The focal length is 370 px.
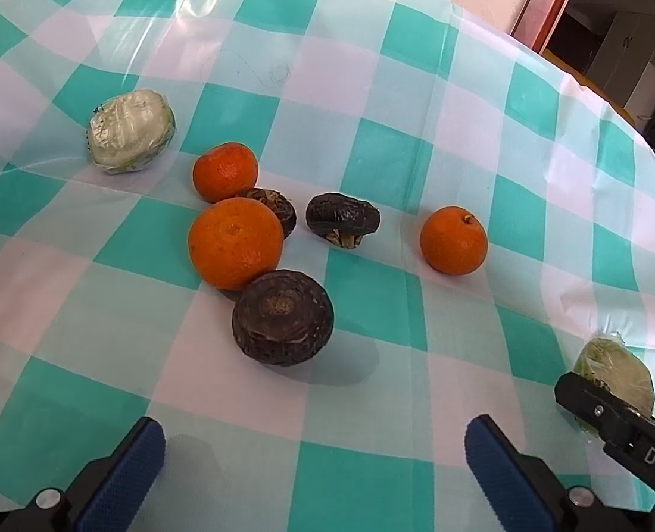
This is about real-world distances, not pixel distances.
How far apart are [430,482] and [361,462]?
0.101 ft

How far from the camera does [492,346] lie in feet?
0.629

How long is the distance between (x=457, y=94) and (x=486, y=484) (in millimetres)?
263

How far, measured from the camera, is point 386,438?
0.132 metres

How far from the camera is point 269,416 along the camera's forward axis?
12.6cm

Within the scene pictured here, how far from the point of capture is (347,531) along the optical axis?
10.1cm

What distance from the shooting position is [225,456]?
110mm

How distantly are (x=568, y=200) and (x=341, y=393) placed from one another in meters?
0.267

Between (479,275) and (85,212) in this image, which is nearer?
(85,212)

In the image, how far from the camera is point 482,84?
0.834 ft

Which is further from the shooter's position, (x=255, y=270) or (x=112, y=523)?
(x=255, y=270)

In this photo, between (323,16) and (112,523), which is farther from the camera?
(323,16)

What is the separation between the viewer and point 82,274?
14.4 centimetres

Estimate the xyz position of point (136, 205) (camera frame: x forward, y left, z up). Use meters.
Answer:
(0.189, 0.108, 0.038)

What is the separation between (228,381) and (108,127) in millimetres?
177

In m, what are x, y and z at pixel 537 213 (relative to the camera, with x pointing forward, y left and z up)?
(0.265, -0.171, 0.048)

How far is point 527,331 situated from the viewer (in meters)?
0.214

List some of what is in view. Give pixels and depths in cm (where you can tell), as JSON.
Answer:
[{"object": "doorway", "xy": [645, 46]}, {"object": "dark round fruit", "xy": [283, 317], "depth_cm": 13.3}]
